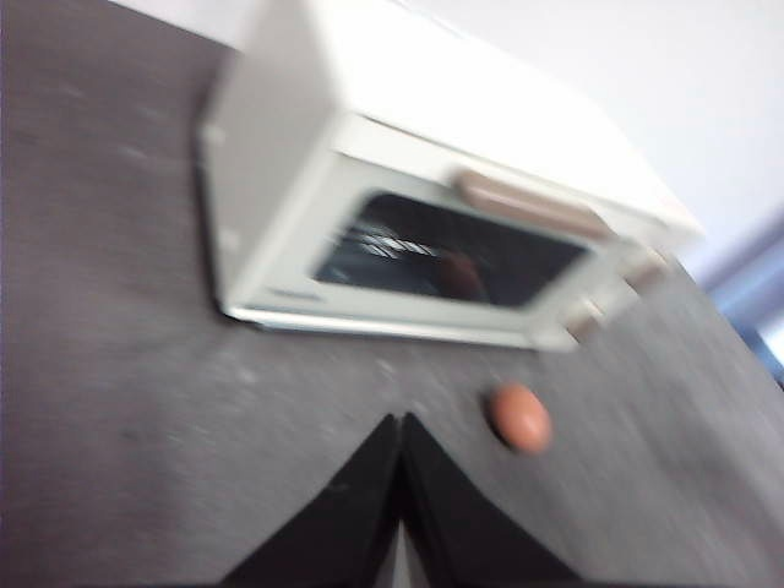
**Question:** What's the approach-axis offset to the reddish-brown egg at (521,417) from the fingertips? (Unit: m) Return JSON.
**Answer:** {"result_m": 0.302}

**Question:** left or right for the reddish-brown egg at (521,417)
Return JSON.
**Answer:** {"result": "right"}

